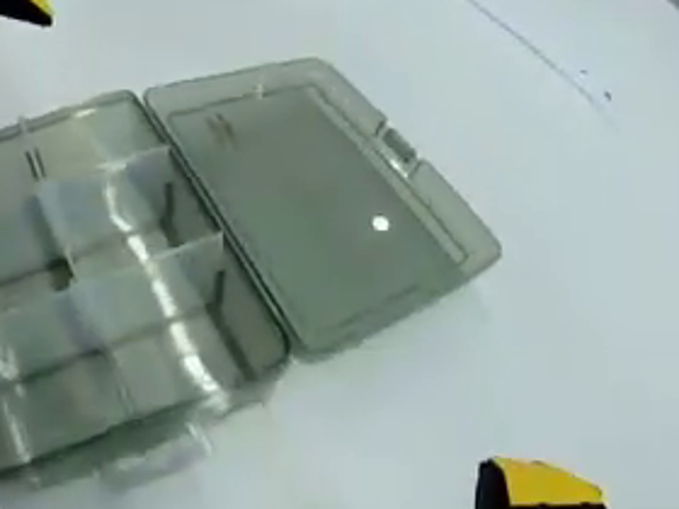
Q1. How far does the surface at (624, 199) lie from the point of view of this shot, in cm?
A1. 33.6 cm

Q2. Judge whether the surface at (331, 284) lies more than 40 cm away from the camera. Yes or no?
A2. no

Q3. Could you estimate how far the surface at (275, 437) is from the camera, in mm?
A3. 197 mm

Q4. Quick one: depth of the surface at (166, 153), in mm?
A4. 203 mm

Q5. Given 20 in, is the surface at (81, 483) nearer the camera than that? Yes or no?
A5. yes

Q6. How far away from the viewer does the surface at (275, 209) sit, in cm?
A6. 22.8 cm

